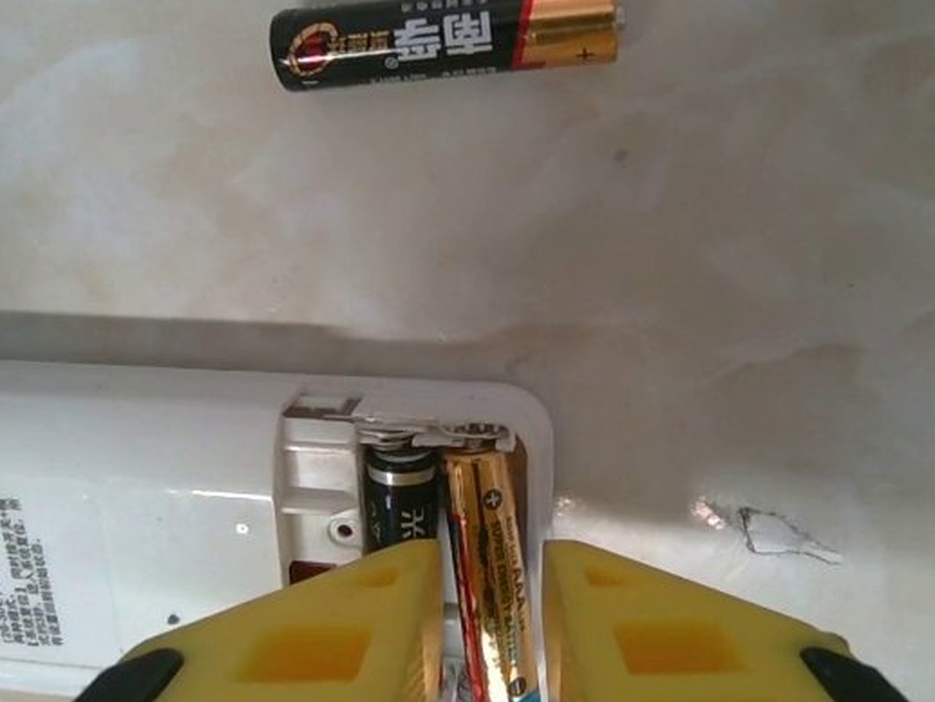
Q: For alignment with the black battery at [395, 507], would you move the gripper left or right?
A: That's left.
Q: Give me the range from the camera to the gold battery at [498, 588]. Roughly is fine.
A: Close to 10cm.
